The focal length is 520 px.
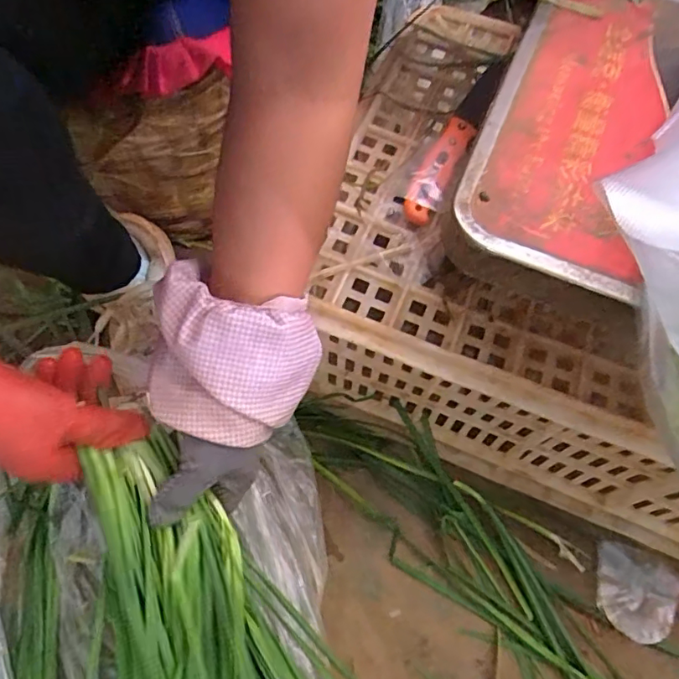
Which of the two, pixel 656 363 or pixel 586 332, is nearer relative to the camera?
pixel 656 363

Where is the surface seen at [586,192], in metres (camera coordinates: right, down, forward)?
(0.152, -0.091, 0.323)

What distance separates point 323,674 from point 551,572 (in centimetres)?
21.7

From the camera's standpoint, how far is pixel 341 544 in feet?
1.567

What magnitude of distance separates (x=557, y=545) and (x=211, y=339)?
36.8cm

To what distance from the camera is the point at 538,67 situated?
1.200ft

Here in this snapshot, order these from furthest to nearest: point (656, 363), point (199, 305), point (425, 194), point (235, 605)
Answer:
point (425, 194)
point (235, 605)
point (199, 305)
point (656, 363)

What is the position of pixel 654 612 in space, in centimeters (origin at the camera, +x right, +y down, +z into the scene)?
(27.7, 24.0, 46.0)

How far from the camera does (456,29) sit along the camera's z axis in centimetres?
51.4

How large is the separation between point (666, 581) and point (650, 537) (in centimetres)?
3.8

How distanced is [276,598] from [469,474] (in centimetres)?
20.9

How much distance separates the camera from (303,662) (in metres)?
0.409

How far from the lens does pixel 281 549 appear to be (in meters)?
0.438

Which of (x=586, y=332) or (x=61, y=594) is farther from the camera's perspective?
(x=61, y=594)

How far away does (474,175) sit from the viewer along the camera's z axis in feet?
1.062

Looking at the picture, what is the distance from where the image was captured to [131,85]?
15.91 inches

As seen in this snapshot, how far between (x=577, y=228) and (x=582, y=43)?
167mm

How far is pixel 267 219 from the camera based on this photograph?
1.044ft

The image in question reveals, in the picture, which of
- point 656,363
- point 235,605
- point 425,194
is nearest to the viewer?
point 656,363

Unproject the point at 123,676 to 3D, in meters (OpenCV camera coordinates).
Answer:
(-0.136, 0.213, 0.331)

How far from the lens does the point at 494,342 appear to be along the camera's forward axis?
15.15 inches

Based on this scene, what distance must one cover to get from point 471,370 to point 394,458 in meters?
0.169
